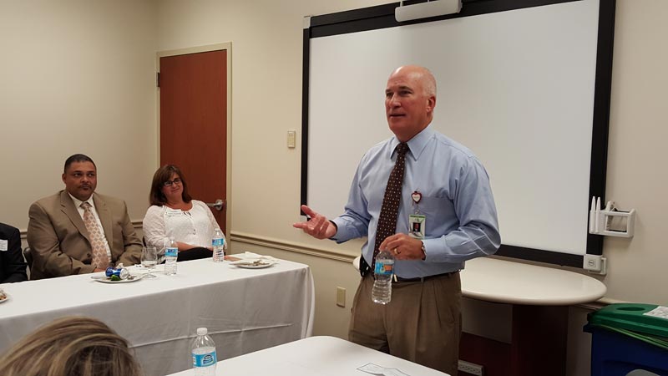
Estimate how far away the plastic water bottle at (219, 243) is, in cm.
334.4
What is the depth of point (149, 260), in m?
3.045
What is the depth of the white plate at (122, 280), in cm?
273.2
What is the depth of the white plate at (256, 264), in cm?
322.5
